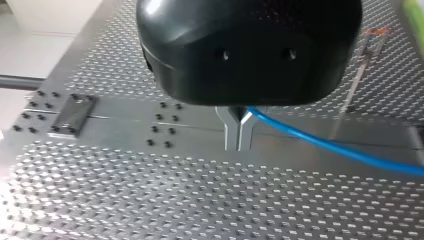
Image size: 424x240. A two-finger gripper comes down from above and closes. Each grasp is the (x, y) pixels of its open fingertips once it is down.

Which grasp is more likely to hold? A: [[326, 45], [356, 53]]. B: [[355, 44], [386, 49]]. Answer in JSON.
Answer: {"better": "B", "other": "misses"}

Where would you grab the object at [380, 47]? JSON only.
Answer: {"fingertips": [[354, 44], [387, 50]]}

